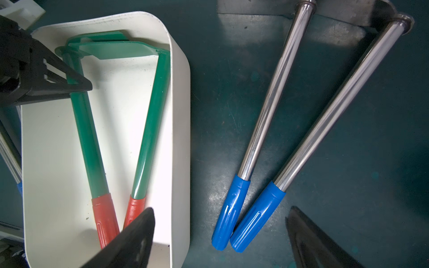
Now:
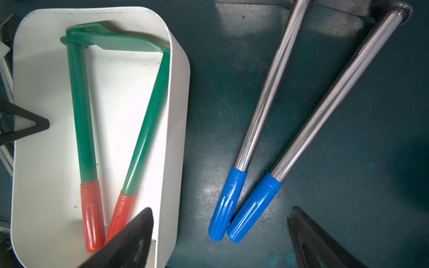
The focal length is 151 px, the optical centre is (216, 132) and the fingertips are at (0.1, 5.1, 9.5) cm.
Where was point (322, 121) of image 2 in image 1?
[325, 131]
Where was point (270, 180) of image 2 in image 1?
[273, 189]
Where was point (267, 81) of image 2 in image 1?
[270, 90]
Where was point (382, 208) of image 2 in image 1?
[388, 218]
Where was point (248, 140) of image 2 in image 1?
[251, 149]
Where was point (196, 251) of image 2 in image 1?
[199, 260]
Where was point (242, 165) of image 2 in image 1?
[245, 174]
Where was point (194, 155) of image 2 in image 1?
[197, 163]
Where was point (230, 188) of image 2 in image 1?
[233, 197]
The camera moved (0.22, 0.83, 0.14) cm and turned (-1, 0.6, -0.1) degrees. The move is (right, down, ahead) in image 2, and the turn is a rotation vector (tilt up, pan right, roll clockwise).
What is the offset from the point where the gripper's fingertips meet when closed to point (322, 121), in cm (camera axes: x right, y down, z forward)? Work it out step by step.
Same point in image 1: (325, 131)
Lens distortion: small
Without the rotation = (325, 131) rotated by (1, -0.6, 0.1) degrees = (323, 129)
Shift in y = 129 - 121 = 8 px, too small to triangulate
Depth by eye: about 20.1 cm
Right of the camera: about 14.1 cm
Down from the camera: about -1.3 cm
Offset = (right, down, depth) - fingertips = (14.1, -1.3, 20.1) - (0.1, 5.1, 9.5) = (14.0, -6.4, 10.6) cm
Would closing now pinch that exact spot? no
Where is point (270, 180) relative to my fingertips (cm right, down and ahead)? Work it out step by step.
Same point in image 1: (273, 189)
Lens distortion: small
Without the rotation = (273, 189) rotated by (1, -0.6, 0.1) degrees = (271, 186)
Shift in y = 186 - 180 = 6 px, too small to triangulate
Depth by eye: about 21.7 cm
Right of the camera: about 7.7 cm
Down from the camera: about 6.5 cm
Offset = (right, down, depth) - fingertips = (7.7, 6.5, 21.7) - (0.1, 5.1, 9.5) = (7.6, 1.4, 12.2) cm
Would closing now pinch that exact spot? no
